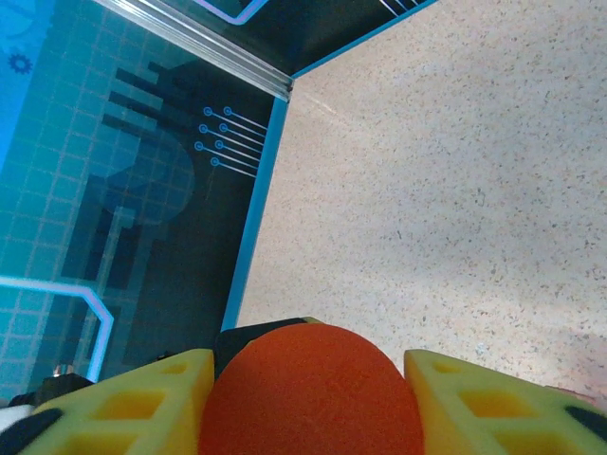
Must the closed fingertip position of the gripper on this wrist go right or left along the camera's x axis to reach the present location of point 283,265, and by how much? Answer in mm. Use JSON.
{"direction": "left", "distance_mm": 38}

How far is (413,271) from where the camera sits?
409mm

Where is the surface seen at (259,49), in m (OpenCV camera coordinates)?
(-0.091, -0.362, 0.736)

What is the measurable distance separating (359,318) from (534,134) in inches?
10.61

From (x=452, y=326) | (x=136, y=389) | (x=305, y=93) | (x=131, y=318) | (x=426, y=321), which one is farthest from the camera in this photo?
(x=305, y=93)

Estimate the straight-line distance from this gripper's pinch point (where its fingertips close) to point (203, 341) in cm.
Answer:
70.5

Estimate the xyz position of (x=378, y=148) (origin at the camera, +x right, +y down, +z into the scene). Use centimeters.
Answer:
(10.0, -11.2, 50.3)

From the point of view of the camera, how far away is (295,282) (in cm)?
57.9

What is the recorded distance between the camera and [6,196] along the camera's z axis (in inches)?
22.02

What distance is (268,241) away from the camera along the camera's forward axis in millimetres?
676

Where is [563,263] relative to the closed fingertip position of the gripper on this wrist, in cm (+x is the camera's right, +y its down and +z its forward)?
(20.6, -0.9, 20.2)

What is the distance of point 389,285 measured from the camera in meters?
0.43

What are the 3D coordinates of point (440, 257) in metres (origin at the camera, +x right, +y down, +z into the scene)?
(0.141, 0.027, 0.386)

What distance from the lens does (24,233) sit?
22.51 inches

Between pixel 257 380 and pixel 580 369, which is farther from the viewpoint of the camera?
pixel 580 369

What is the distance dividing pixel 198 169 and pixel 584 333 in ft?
2.14

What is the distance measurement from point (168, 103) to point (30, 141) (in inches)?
9.16

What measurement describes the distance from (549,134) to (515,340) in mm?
185

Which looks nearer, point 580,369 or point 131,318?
point 580,369

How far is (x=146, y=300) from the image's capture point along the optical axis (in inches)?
26.67

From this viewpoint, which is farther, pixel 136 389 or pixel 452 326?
pixel 452 326

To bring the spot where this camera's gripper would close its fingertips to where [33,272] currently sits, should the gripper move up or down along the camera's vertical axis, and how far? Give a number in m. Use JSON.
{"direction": "down", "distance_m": 0.030}

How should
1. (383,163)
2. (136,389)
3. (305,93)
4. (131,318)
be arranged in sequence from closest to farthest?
(136,389) → (383,163) → (131,318) → (305,93)

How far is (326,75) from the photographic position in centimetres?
66.2

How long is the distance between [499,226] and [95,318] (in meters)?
0.63

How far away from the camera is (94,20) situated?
2.045 feet

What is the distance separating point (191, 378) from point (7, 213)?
0.65 meters
